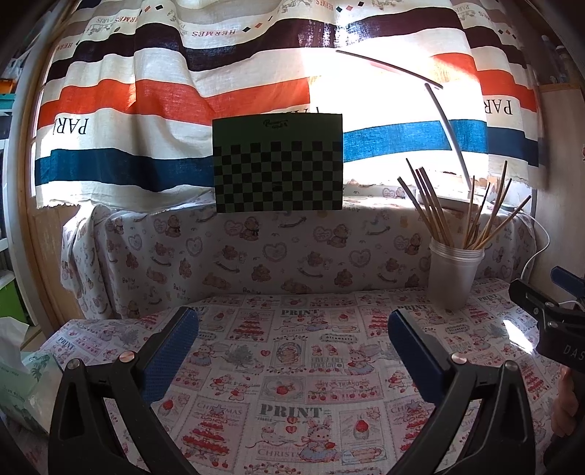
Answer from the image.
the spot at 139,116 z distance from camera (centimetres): 27
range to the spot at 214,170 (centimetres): 28
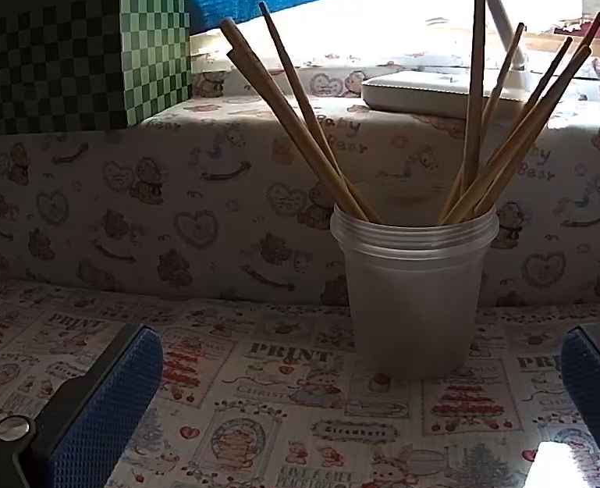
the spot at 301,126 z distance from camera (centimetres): 25
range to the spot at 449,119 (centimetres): 30
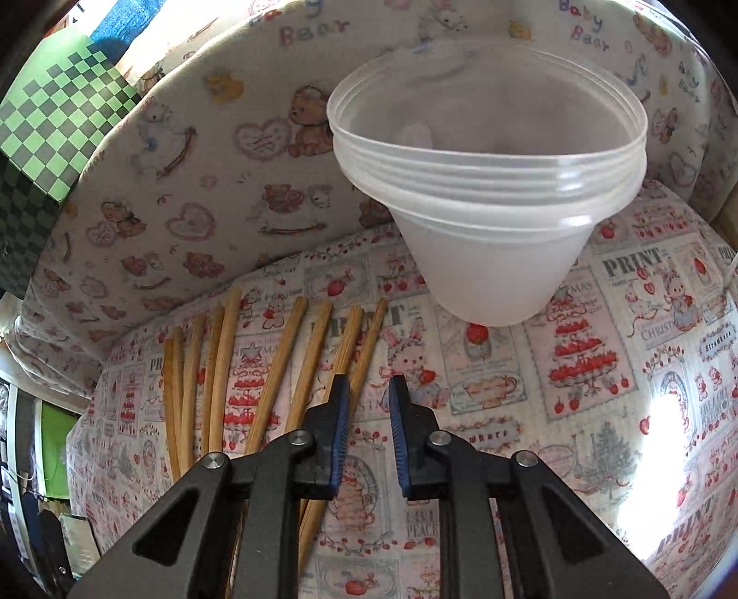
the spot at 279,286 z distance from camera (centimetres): 18
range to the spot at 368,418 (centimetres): 13
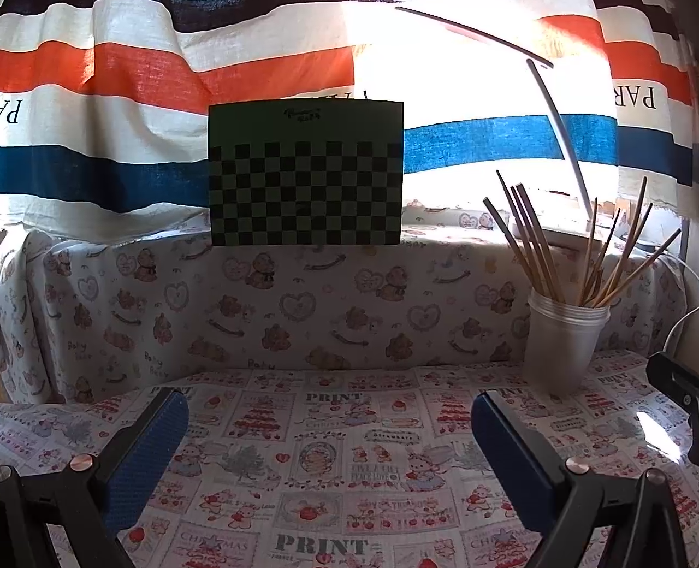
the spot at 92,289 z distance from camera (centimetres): 31
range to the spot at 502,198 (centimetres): 44
